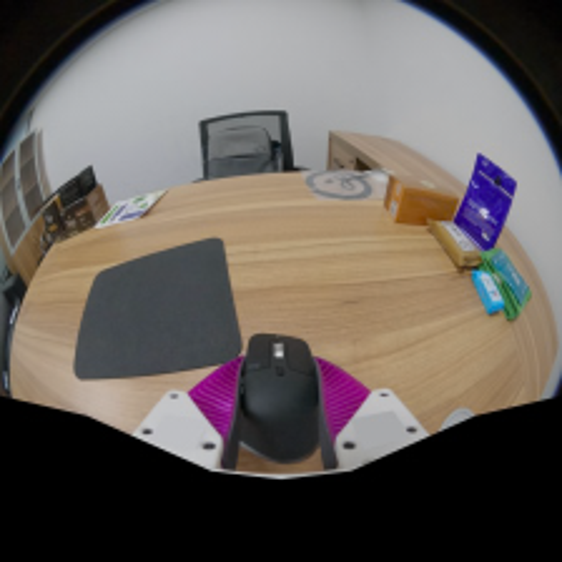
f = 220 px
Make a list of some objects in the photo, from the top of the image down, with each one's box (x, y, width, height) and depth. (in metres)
- black office chair: [198, 110, 103, 71]; 0.779 m
- orange cardboard box: [384, 173, 75, 53]; 0.326 m
- white printed paper: [95, 191, 71, 37]; 0.455 m
- brown package: [429, 218, 53, 50]; 0.290 m
- dark gray mouse pad: [75, 238, 166, 141]; 0.245 m

